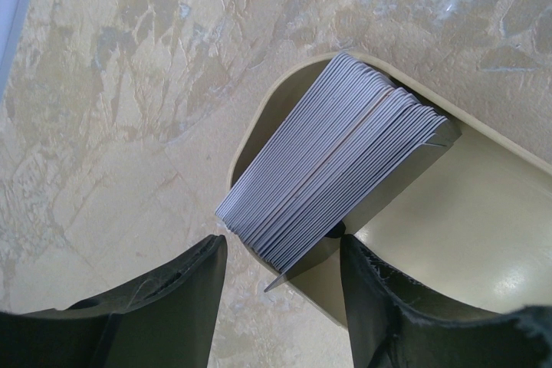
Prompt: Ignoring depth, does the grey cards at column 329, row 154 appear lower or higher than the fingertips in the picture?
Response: Higher

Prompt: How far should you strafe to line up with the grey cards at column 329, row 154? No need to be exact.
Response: Right: 2 cm

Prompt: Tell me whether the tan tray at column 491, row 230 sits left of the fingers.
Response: No

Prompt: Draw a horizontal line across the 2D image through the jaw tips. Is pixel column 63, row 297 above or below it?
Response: Below

